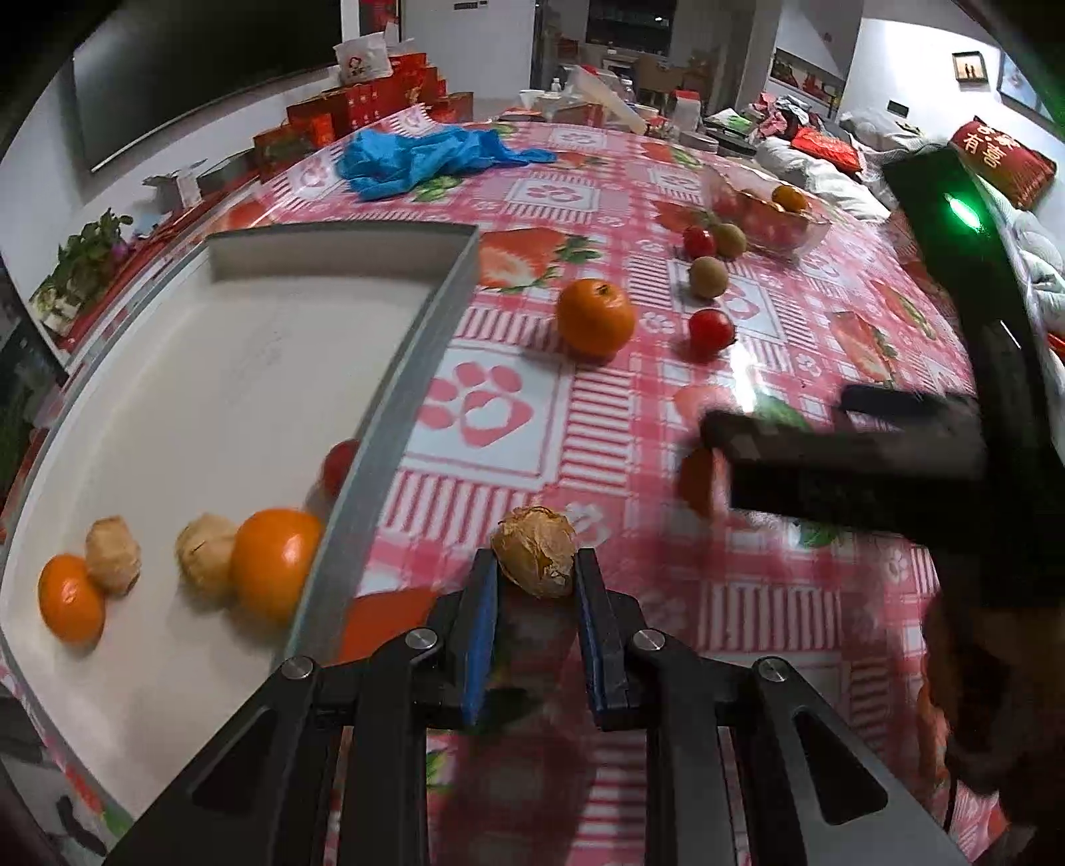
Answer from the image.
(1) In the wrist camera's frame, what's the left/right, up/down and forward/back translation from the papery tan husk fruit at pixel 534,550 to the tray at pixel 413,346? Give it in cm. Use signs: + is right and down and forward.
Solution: (-4.2, -6.3, +2.6)
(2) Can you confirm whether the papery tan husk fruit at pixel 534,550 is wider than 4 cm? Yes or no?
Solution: no
